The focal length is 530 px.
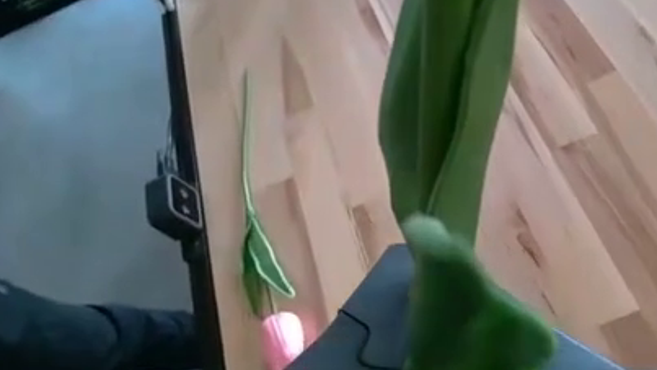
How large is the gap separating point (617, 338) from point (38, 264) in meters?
1.781

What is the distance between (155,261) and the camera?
1.592 meters

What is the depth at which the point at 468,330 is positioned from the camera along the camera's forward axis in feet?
0.231

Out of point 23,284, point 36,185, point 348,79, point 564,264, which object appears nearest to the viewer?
point 564,264

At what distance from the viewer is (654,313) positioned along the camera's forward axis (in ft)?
1.155

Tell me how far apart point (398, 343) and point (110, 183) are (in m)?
1.891

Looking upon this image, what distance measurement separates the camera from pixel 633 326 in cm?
35.3

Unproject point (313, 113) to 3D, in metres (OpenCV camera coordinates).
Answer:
(-0.013, -0.073, 0.541)

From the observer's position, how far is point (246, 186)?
0.525 metres

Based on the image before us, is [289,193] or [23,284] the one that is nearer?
[289,193]

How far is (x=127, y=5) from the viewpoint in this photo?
89.54 inches

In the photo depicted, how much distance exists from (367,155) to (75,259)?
1.474 m

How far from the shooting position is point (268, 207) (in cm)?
50.6

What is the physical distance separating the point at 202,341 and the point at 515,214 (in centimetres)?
28.5

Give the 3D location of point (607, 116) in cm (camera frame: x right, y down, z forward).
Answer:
(23.9, -5.8, 43.0)

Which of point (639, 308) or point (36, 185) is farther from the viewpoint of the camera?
point (36, 185)

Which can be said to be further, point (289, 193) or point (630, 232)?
point (289, 193)

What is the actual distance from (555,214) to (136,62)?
6.428ft

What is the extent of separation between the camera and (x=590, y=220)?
396mm

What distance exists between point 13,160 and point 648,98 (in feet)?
7.054

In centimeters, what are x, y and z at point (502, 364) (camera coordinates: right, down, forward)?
(2.1, 2.1, 6.1)

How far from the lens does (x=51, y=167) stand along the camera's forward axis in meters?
1.958

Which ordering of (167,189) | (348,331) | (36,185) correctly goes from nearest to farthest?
(348,331)
(167,189)
(36,185)
